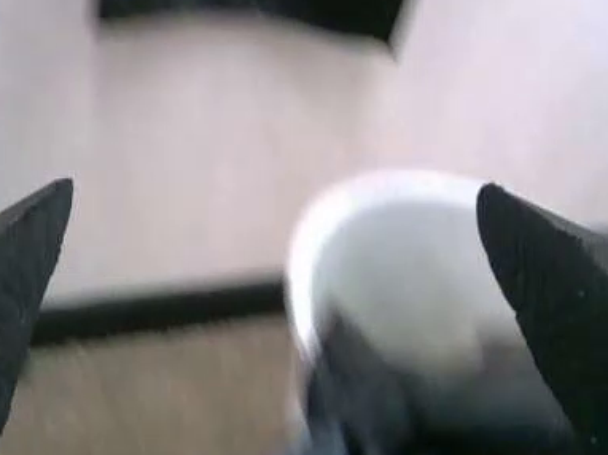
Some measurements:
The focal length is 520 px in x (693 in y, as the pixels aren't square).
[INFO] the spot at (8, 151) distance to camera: 0.465 m
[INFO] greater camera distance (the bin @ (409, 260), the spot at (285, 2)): the spot at (285, 2)
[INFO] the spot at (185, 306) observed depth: 0.638 m
